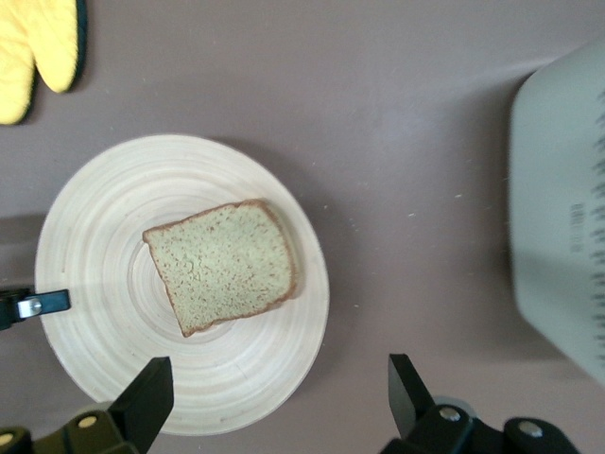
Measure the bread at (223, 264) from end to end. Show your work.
Physical size ≈ 10.7 cm
Opposite edges: (206, 210), (241, 317)
Size in the image = √((241 − 206)² + (317 − 210)²) = 113 px
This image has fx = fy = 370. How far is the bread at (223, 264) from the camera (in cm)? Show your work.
Depth = focal length × physical size / size in the image = 370 × 10.7 / 113 = 35.0 cm
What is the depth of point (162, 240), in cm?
35.0
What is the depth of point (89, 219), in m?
0.36
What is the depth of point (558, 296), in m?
0.26
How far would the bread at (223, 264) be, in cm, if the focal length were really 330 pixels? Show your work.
Depth = focal length × physical size / size in the image = 330 × 10.7 / 113 = 31.2 cm
